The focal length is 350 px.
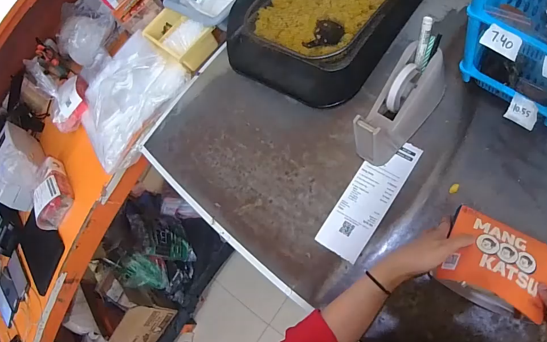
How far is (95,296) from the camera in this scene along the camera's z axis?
1.245 metres

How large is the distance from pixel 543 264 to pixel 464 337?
167 mm

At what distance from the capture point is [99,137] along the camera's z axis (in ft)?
2.591

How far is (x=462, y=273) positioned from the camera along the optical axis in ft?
1.187

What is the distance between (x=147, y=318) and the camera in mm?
1199

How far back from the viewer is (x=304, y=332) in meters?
0.378

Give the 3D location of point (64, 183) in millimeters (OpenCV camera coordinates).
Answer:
(-566, 36, 821)

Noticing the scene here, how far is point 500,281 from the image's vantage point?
1.101ft

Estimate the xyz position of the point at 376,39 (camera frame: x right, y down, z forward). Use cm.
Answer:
(19.0, -25.6, 62.5)

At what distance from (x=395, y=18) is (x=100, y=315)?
4.618 ft

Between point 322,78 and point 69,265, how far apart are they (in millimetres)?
770

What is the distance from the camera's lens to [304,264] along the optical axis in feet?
1.815

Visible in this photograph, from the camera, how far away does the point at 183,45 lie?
770mm

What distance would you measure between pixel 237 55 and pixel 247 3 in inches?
4.61

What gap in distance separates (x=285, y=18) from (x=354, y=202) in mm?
398

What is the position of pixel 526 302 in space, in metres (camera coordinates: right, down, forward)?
(0.286, 0.161, 0.313)

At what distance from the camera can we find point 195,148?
0.715m
